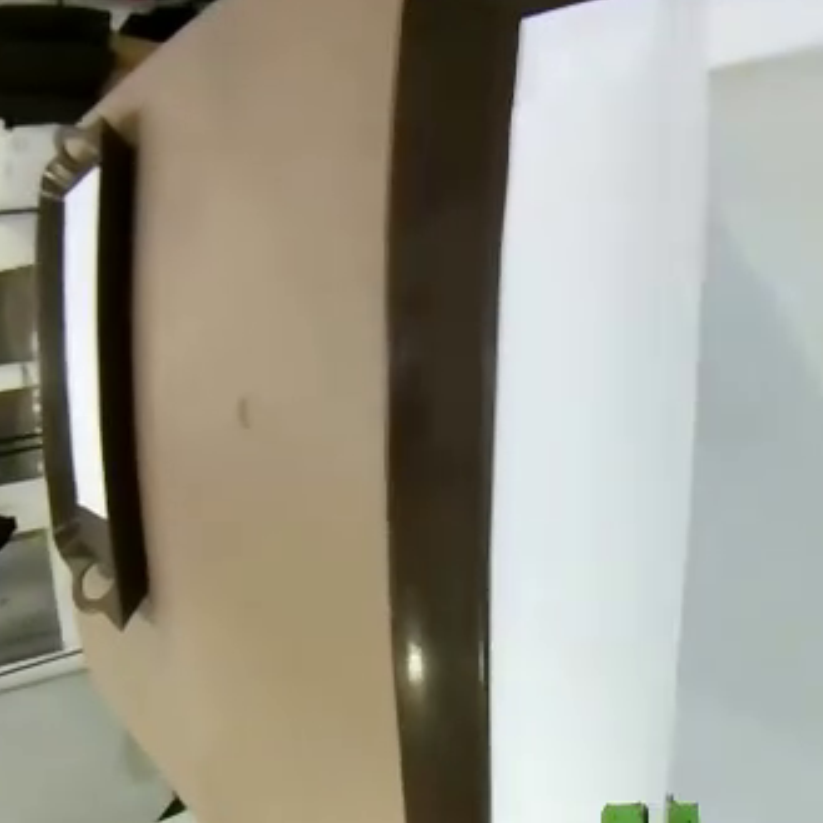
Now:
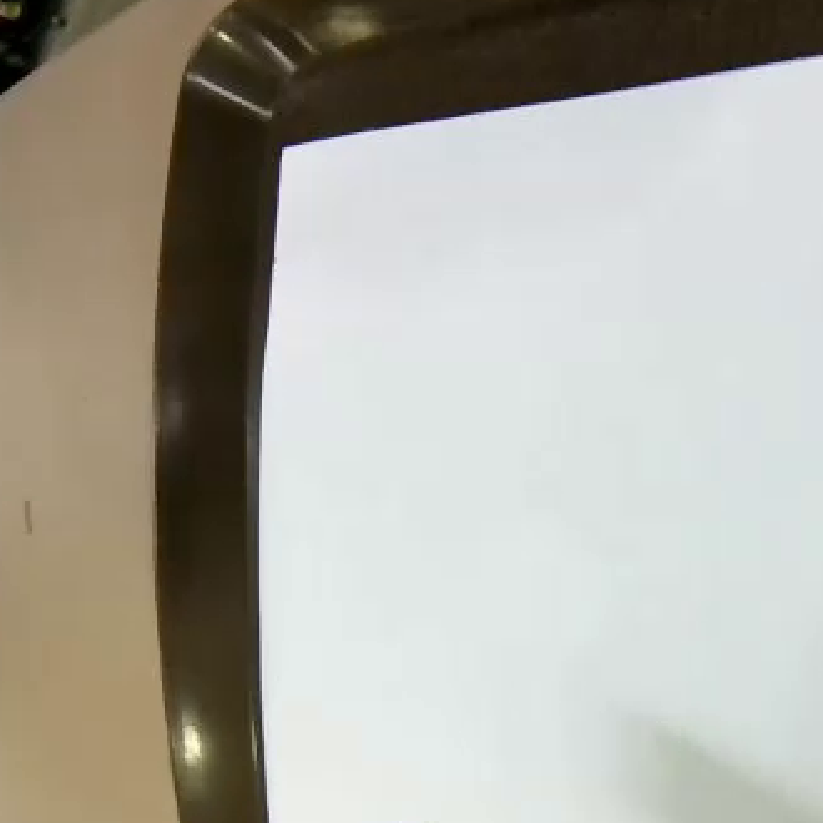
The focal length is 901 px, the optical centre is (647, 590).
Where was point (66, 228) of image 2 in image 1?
[282, 127]
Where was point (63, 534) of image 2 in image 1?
[283, 428]
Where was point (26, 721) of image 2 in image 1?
[236, 620]
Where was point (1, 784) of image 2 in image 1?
[205, 685]
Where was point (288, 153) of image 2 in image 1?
[526, 24]
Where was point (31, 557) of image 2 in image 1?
[247, 453]
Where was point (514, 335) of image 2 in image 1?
[778, 189]
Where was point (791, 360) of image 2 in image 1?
out of view
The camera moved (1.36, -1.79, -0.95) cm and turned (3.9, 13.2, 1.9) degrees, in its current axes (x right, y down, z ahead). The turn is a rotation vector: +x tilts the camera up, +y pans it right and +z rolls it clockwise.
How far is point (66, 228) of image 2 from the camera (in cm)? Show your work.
Same point in image 1: (282, 127)
Lens distortion: too large to triangulate
Estimated depth ≈ 33.1 cm
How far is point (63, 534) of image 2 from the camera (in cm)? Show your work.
Same point in image 1: (283, 428)
Lens distortion: too large to triangulate
Estimated depth ≈ 36.3 cm
